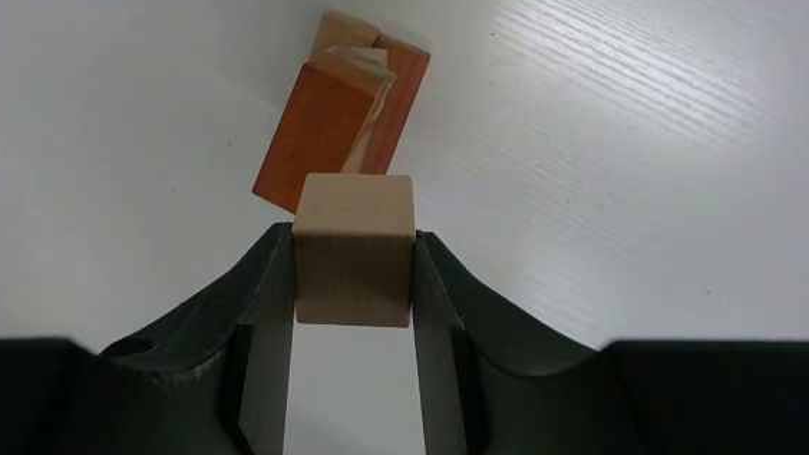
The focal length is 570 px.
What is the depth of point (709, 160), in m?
0.29
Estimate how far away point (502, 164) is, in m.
0.32
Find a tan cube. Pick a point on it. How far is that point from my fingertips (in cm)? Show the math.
Where the fingertips would meet: pixel (351, 235), depth ≈ 14.9 cm
Tan cube: pixel (356, 218), depth ≈ 13.5 cm
Forward = object depth − fingertip depth = 13.5 − 14.9 = -1.4 cm
Right of the fingertips ≈ 0.1 cm
Down from the fingertips ≈ -0.6 cm
Straight-line distance = √(forward² + right² + down²) = √((-1.4)² + 0.1² + (-0.6)²) = 1.5 cm
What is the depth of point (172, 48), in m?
0.33
